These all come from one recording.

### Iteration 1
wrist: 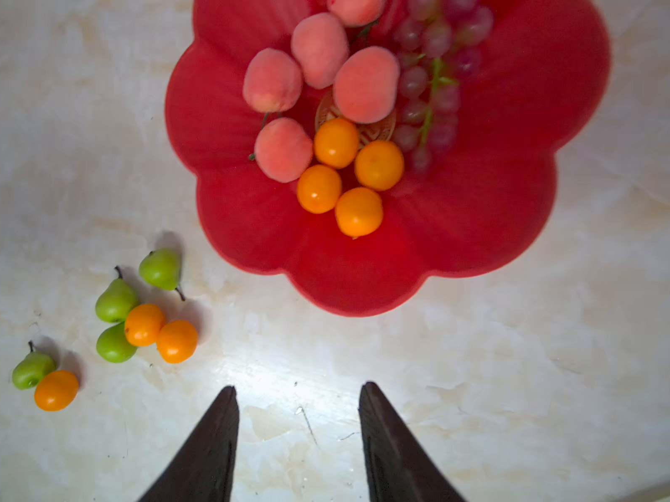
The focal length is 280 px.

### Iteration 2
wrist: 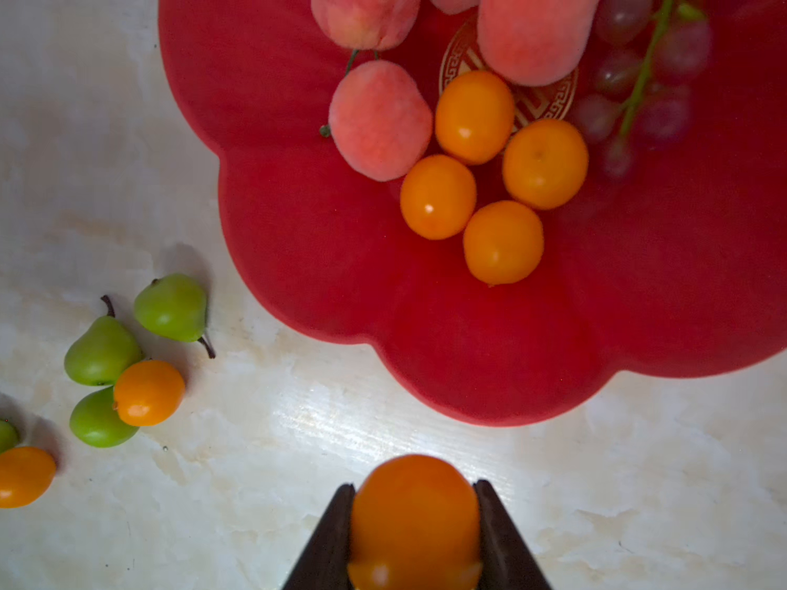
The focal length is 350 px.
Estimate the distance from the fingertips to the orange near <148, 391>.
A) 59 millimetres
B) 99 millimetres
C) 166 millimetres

C) 166 millimetres

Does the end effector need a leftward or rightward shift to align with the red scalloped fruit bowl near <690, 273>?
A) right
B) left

A) right

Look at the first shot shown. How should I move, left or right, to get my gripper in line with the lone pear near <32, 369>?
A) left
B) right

A) left

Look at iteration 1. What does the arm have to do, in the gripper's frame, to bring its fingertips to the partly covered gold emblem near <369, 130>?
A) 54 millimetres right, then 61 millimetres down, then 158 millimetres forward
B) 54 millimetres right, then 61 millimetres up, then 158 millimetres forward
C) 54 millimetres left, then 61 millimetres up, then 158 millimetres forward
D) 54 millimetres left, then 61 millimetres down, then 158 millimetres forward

B) 54 millimetres right, then 61 millimetres up, then 158 millimetres forward

